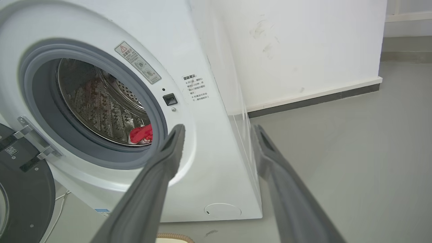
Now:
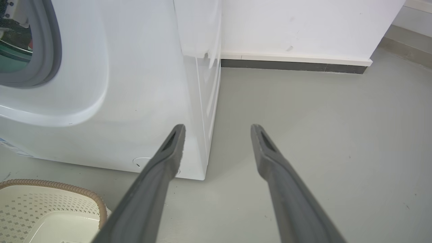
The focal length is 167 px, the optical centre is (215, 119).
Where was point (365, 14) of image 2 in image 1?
[355, 48]
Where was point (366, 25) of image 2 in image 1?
[359, 54]
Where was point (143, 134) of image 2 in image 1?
[212, 184]
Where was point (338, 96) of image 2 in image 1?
[361, 116]
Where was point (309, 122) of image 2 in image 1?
[342, 146]
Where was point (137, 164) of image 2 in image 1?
[207, 212]
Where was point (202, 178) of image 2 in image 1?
[260, 216]
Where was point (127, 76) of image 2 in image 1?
[205, 150]
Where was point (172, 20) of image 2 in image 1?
[227, 121]
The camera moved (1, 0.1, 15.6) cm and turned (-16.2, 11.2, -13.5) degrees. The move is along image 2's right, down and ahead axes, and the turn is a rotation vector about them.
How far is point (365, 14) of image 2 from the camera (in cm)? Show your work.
Match in image 1: (355, 48)
Lens distortion: too large to triangulate
Estimated depth ≈ 58.3 cm
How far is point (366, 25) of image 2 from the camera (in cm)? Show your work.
Match in image 1: (359, 54)
Lens distortion: too large to triangulate
Estimated depth ≈ 60.9 cm
